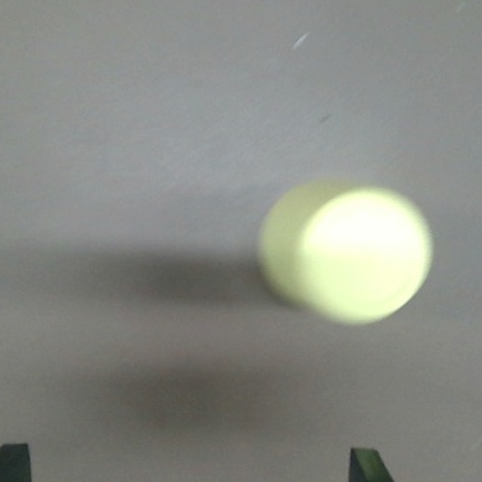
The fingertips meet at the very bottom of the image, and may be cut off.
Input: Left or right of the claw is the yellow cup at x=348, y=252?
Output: The answer is right.
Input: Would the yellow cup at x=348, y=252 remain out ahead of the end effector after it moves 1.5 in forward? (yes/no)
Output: yes
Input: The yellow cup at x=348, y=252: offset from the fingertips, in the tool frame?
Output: Shift 2.4 in to the right, 2.2 in up and 2.7 in forward.
